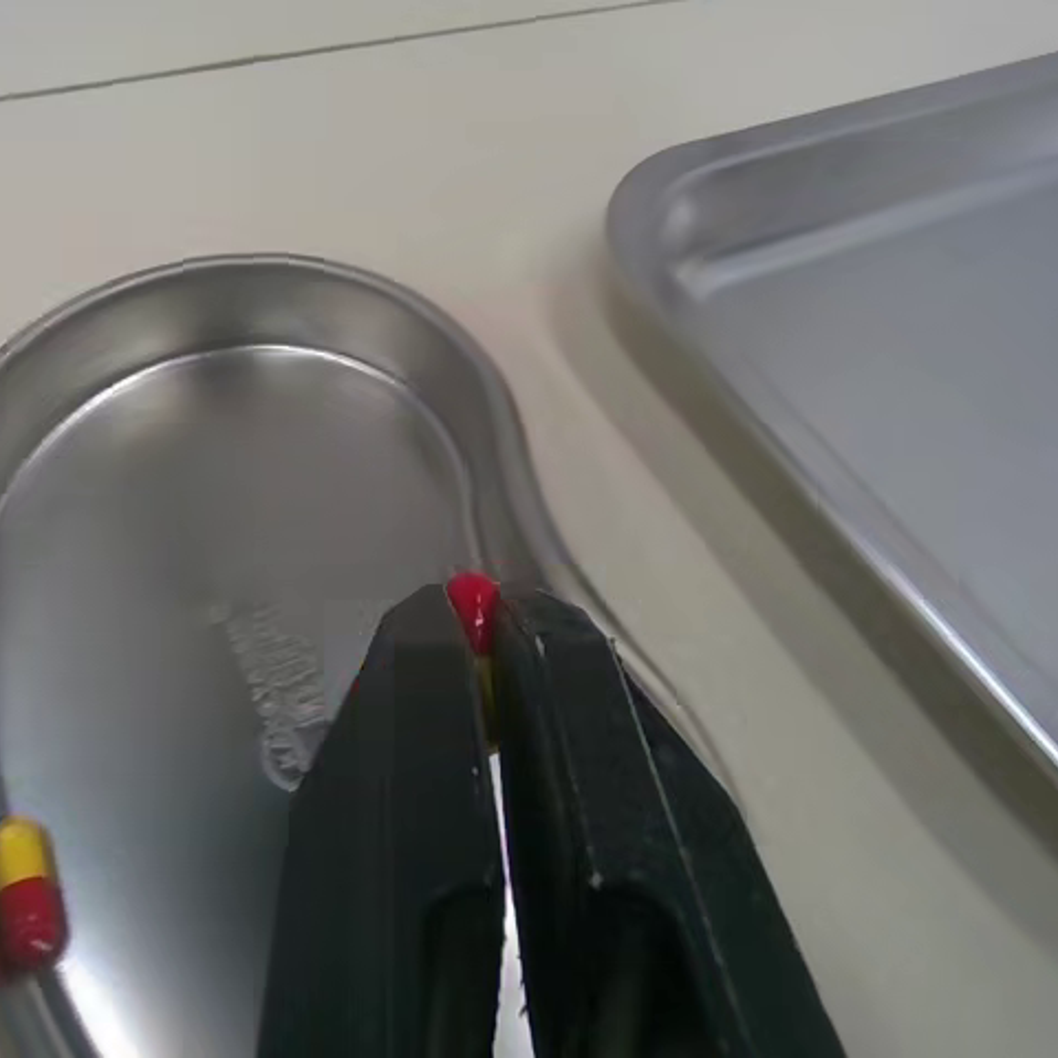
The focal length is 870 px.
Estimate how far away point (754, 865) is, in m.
0.061
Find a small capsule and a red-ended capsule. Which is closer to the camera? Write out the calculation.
Small capsule: at (25, 880), depth ~ 12.0 cm
Red-ended capsule: at (474, 594), depth ~ 9.7 cm
Depths: 9.7 < 12.0
Closer: red-ended capsule
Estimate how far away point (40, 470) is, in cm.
16.7
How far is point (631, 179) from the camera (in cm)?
21.3
